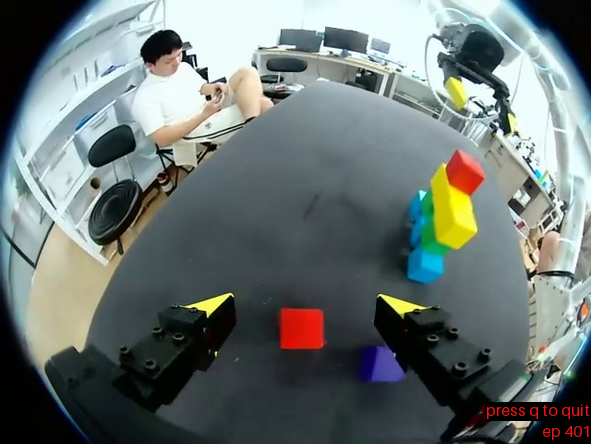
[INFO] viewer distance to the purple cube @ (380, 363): 12 centimeters
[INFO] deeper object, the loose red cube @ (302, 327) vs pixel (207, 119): pixel (207, 119)
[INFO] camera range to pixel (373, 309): 17 centimeters
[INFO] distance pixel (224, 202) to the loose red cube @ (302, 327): 17 centimeters
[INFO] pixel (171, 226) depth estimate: 20 centimeters
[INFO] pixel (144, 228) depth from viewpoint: 19 centimeters
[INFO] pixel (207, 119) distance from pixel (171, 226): 95 centimeters
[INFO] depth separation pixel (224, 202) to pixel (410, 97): 169 centimeters
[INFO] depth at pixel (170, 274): 17 centimeters
